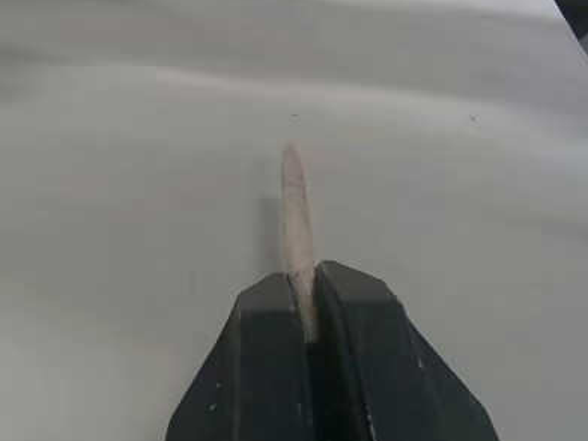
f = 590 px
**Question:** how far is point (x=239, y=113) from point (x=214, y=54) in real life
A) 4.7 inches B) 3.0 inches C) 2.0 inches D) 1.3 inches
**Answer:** D

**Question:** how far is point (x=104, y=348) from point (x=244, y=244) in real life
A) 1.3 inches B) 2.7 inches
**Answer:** A

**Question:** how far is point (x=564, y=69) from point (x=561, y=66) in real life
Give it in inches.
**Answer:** 0.1 inches.

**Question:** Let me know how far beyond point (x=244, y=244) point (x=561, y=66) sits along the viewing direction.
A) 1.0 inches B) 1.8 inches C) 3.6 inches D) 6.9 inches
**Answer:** C

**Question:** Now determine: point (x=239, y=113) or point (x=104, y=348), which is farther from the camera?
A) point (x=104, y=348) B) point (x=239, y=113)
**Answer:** B

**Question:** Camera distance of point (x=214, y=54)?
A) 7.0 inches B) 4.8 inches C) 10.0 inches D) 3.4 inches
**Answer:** A

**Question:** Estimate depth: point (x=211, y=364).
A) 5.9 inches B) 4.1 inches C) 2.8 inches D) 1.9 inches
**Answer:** C

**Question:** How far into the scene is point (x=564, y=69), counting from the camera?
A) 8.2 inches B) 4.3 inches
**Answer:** A

